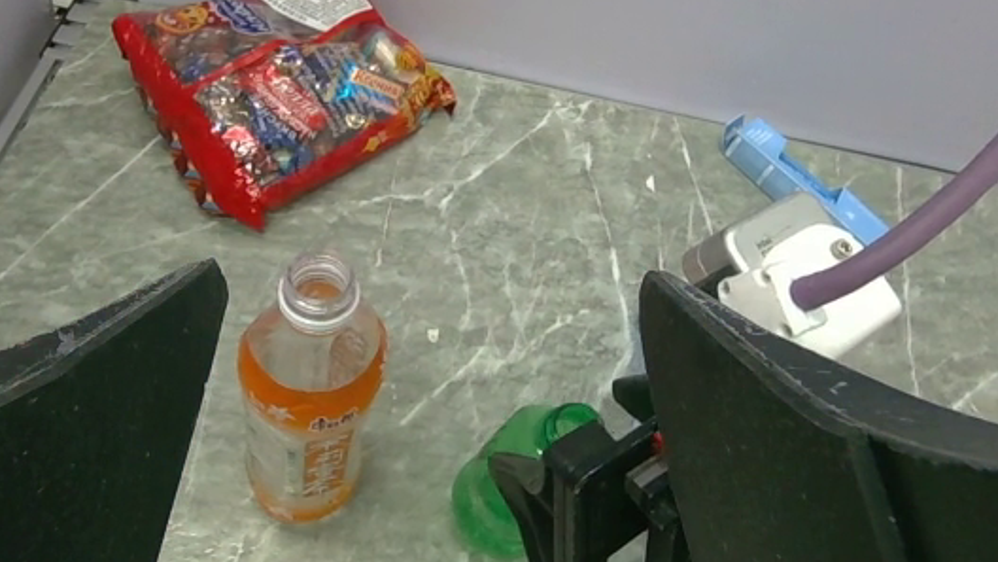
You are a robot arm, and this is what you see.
my fingertips and the green bottle located at 484,517, less than 100mm apart? -> no
